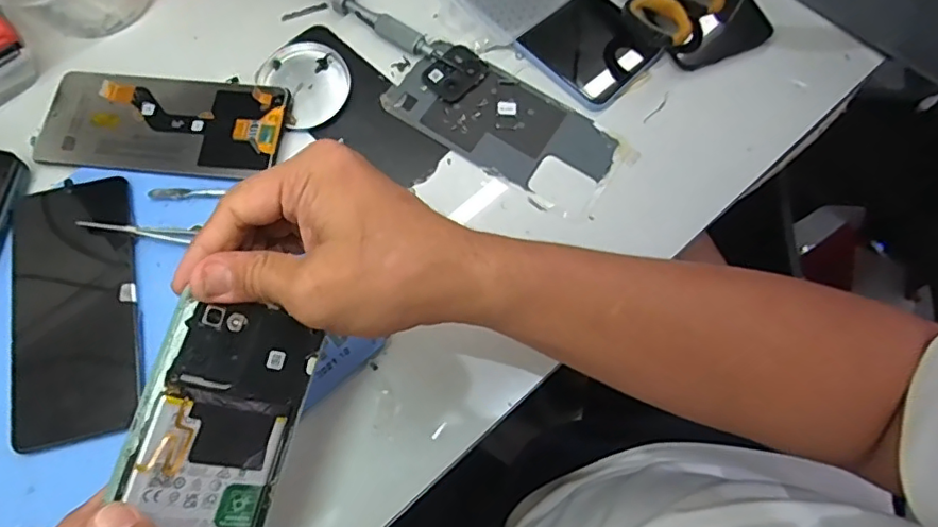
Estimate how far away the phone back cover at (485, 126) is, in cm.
42.5
